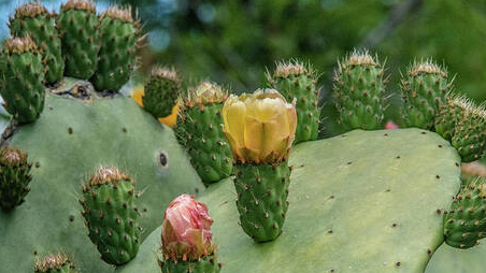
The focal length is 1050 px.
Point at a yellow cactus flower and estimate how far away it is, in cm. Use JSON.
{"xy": [259, 126], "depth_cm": 68.4}
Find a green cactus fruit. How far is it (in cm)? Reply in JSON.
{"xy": [204, 132], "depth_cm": 81.1}
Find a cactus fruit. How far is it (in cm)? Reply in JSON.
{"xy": [260, 159], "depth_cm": 69.7}
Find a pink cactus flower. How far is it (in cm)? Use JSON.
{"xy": [186, 229], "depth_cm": 66.3}
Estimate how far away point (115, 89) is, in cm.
88.4
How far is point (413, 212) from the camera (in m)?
0.687
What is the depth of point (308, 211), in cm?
72.8
